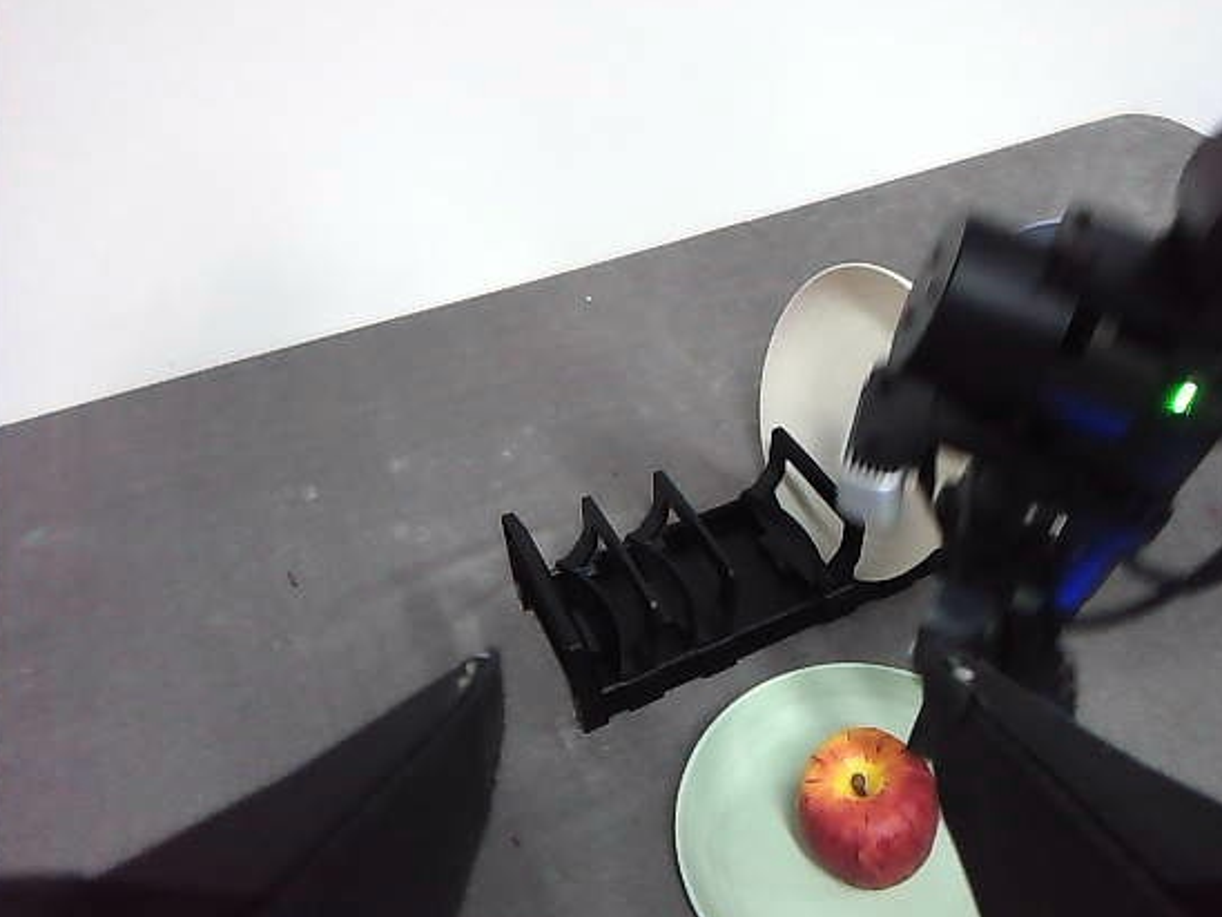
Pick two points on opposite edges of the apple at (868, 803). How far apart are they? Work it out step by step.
Real size ≈ 7.5 cm
Opposite edges: (868, 728), (868, 886)
Apparent size = 886 − 728 = 158 px
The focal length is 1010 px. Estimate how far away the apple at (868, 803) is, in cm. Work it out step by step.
Depth = focal length × real size / apparent size = 1010 × 7.5 / 158 = 47.9 cm
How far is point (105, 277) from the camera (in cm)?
79.1
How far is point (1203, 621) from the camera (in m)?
0.652
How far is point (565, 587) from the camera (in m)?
0.658
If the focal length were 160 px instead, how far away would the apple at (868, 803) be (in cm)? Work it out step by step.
Depth = focal length × real size / apparent size = 160 × 7.5 / 158 = 7.6 cm
